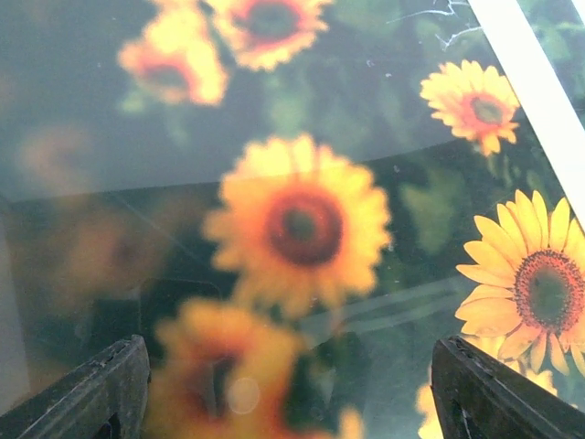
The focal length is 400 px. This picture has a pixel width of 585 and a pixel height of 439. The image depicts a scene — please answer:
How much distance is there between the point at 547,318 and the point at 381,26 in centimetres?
12.2

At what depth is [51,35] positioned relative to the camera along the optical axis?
0.370ft

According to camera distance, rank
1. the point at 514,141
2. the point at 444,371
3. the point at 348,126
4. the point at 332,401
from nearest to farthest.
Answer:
the point at 444,371
the point at 332,401
the point at 348,126
the point at 514,141

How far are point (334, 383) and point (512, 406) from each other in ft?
0.188

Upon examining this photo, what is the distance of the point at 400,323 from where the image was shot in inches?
4.85

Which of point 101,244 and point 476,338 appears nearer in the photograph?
point 101,244

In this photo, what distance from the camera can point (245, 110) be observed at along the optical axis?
12.6cm

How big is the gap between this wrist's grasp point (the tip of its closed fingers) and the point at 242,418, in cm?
2.3

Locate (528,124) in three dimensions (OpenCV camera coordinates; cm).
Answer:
(9.5, -3.8, 16.1)

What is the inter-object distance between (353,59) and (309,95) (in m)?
0.025

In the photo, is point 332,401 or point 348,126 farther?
point 348,126

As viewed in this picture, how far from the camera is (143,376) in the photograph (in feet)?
0.303

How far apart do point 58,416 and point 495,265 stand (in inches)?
5.27

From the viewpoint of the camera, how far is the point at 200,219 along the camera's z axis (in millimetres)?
113

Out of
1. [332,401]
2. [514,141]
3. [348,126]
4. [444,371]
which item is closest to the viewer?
[444,371]

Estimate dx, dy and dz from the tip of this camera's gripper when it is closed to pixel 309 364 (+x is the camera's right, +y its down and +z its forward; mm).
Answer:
(6, 7, 16)

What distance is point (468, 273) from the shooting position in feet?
0.442

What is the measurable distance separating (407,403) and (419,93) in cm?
10.7

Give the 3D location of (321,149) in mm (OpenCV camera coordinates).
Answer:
(9, -23, 130)

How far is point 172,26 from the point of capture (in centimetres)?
12.5

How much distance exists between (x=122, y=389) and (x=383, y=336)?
2.92 inches

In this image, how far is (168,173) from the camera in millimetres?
113

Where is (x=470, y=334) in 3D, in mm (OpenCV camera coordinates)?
(57, 37, 129)

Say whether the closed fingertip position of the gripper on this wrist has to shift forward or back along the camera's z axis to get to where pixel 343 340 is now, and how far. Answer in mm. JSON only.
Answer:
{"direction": "forward", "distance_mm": 21}

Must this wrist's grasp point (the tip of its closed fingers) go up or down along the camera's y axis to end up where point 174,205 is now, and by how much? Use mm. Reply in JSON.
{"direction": "up", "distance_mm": 38}

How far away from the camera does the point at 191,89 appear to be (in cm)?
12.2

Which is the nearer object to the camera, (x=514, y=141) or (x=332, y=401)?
(x=332, y=401)
